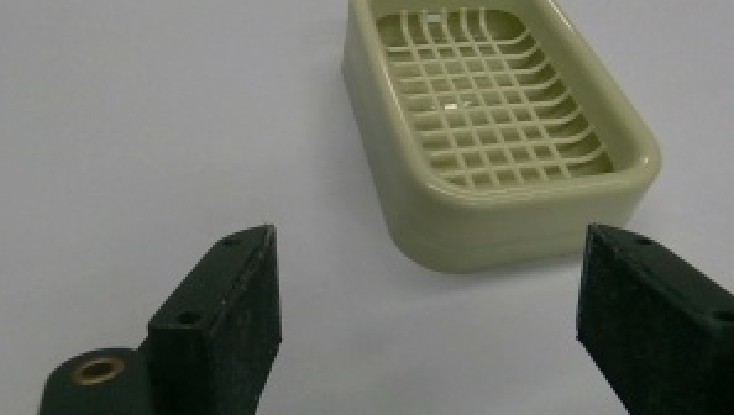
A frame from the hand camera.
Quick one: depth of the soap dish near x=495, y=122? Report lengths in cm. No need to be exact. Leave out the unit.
19
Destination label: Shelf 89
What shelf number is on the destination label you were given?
Shelf 89
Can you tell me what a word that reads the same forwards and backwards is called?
It's called a palindrome.
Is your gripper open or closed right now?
Open
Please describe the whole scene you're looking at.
A pale green plastic soap dish with a grid inside sits on a plain, light-coloured surface. My two dark gripper fingers come in from the bottom left and bottom right. Nothing else is on the visible part of the surface.
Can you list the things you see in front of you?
A pale green soap dish and two dark gripper fingers
